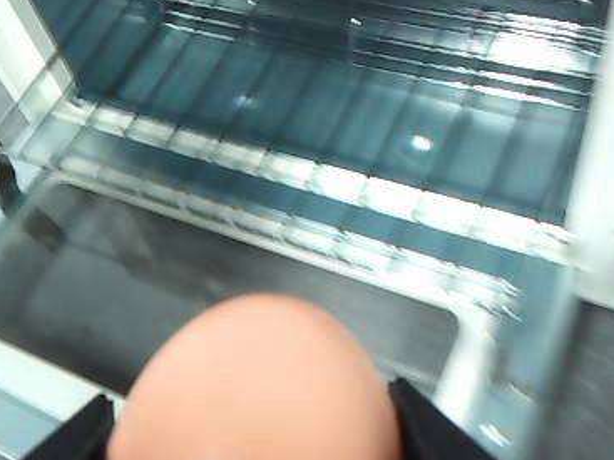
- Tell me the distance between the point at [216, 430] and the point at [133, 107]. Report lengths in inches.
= 12.7
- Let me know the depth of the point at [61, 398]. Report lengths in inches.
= 14.0
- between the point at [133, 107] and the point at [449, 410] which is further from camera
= point at [133, 107]
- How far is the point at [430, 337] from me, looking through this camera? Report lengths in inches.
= 13.8
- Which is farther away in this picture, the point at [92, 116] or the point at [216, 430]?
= point at [92, 116]
